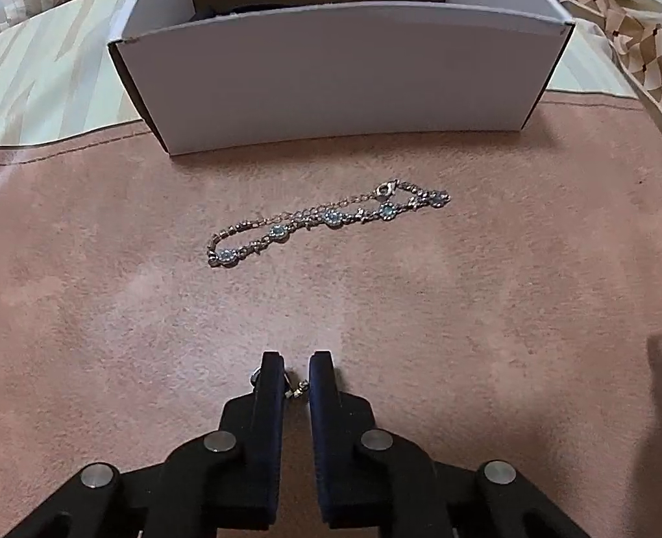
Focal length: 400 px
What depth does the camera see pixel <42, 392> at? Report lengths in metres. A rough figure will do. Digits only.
0.13
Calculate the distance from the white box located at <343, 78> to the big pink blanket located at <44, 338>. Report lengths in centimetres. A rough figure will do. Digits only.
17
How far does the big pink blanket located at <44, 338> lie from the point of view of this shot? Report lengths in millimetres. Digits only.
138
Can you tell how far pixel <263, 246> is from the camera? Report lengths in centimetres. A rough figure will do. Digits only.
16
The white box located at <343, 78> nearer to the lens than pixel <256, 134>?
Yes.
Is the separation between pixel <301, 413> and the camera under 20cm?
Yes.
